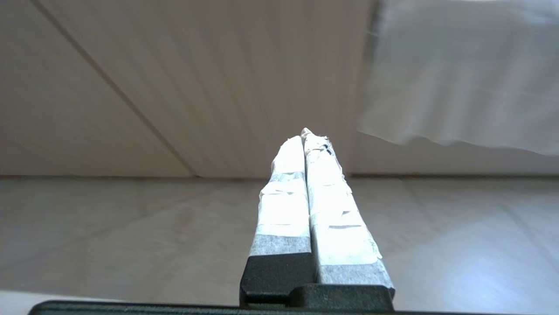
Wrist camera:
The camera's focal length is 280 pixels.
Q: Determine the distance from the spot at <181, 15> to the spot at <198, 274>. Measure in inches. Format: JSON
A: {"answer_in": 23.9}
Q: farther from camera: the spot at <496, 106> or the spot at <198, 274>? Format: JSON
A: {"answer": "spot at <198, 274>"}
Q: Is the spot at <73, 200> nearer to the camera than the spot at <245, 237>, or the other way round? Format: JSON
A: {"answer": "spot at <245, 237>"}
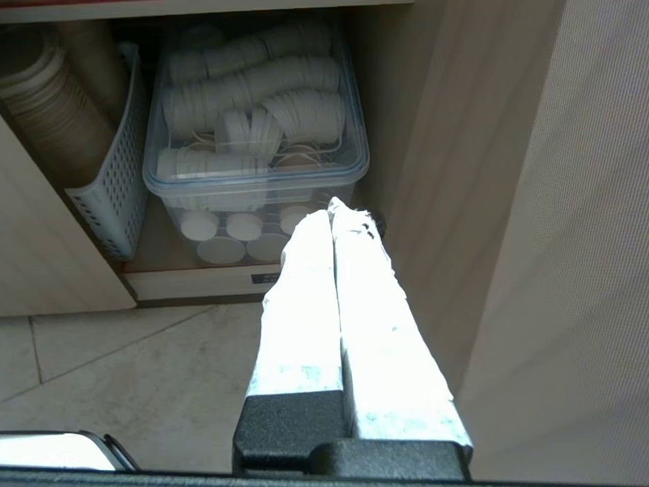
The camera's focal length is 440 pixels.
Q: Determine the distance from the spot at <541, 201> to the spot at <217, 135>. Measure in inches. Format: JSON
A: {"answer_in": 19.3}
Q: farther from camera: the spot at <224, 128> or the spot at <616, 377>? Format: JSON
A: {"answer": "spot at <224, 128>"}
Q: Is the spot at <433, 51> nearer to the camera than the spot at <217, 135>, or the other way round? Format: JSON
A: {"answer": "spot at <433, 51>"}
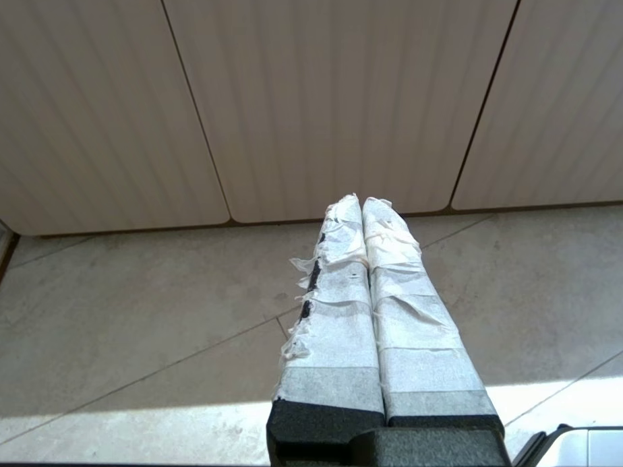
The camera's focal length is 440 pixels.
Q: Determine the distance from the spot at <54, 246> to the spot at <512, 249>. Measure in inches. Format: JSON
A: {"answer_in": 36.7}
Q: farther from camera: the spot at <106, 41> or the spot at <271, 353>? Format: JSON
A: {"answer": "spot at <271, 353>"}
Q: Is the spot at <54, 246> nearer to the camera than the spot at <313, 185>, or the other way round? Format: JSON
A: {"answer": "spot at <313, 185>"}
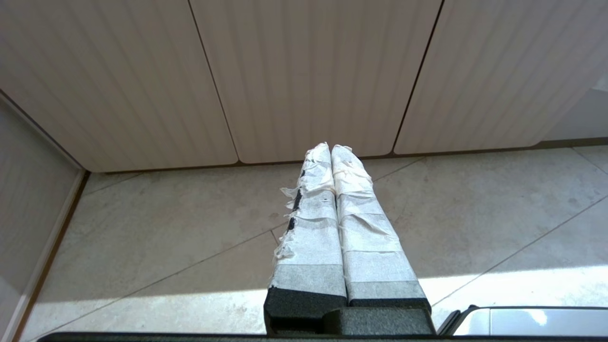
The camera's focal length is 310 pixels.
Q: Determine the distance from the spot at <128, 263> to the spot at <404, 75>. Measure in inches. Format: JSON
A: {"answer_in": 30.7}
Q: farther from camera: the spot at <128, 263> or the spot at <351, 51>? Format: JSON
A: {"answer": "spot at <128, 263>"}
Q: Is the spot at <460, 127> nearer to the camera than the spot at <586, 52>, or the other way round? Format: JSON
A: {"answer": "spot at <586, 52>"}
